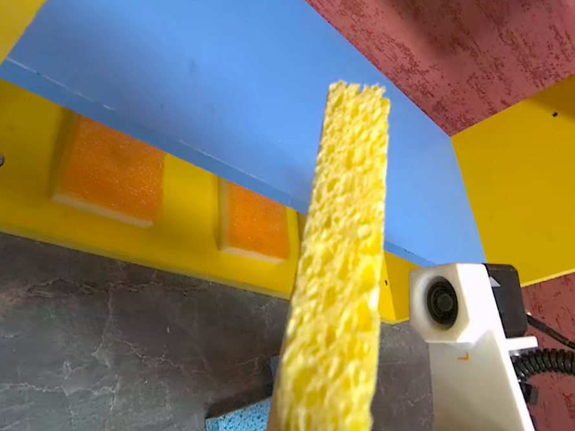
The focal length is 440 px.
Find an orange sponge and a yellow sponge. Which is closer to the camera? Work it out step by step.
Orange sponge: at (109, 166), depth ≈ 30.2 cm
Yellow sponge: at (327, 370), depth ≈ 7.2 cm
Comparison: 7.2 < 30.2
Closer: yellow sponge
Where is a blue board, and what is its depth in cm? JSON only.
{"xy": [173, 40], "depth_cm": 23.7}
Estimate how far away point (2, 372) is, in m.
0.239
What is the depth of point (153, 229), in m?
0.333
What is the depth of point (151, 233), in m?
0.330
